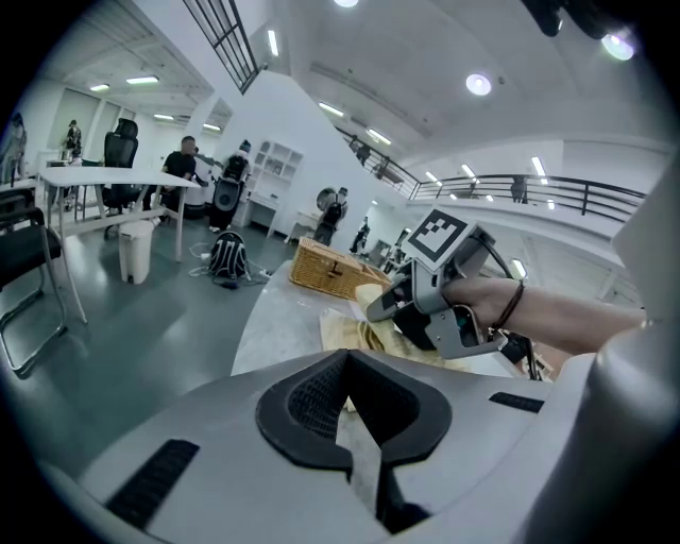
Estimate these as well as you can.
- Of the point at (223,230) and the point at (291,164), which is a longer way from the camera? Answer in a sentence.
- Between the point at (223,230) and the point at (291,164), the object deeper in the scene is the point at (291,164).
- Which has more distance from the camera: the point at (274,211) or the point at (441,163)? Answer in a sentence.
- From the camera's viewpoint, the farther of the point at (441,163) and the point at (274,211) is the point at (441,163).
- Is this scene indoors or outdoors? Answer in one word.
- Indoors
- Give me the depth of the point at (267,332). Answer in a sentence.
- In camera coordinates, the point at (267,332) has a depth of 0.22 meters.
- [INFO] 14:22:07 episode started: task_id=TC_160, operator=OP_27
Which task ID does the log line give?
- TC_160
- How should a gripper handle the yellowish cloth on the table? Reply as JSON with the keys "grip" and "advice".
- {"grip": "gentle pinch", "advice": "Pinch a fold or edge of the soft fabric and lift it slowly so it doesn't snag or bunch up."}
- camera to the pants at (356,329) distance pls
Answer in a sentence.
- In this image, the depth of the pants at (356,329) is roughly 0.29 meters.
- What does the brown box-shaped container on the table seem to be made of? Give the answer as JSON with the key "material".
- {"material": "wicker"}
